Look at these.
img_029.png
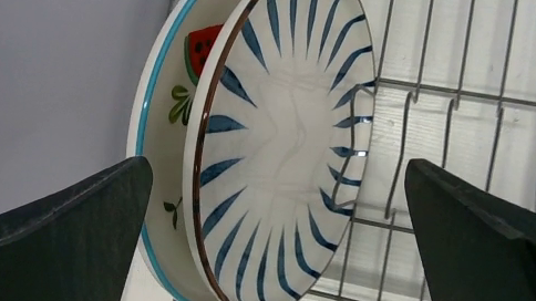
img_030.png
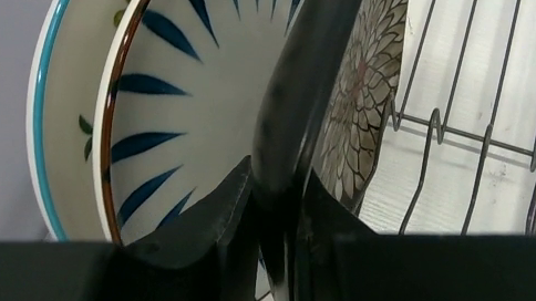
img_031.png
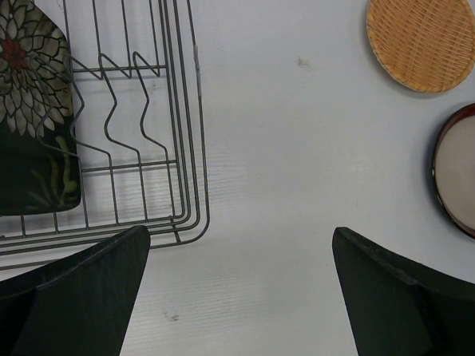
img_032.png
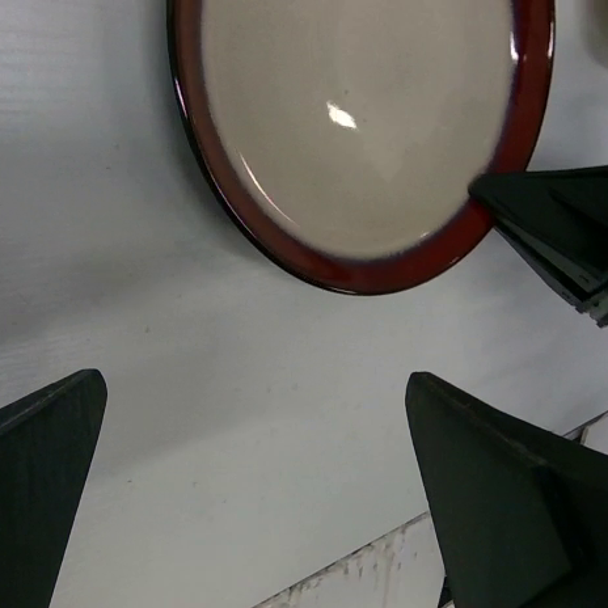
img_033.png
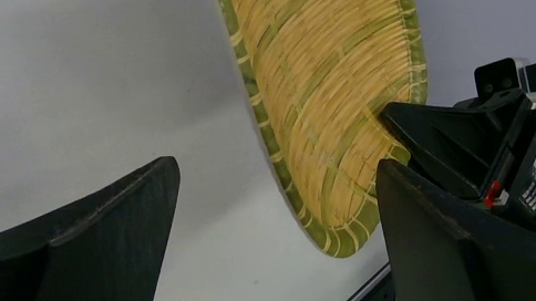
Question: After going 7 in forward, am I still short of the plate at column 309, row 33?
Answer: nope

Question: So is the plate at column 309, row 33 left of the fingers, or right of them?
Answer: right

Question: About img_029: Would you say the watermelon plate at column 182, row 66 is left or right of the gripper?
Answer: left

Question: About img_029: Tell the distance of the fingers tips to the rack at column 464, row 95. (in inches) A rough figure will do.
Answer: 10 in

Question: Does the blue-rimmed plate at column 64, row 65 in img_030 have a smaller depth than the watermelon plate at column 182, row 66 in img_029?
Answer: yep

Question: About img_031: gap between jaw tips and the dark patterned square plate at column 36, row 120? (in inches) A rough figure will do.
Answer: 10 in

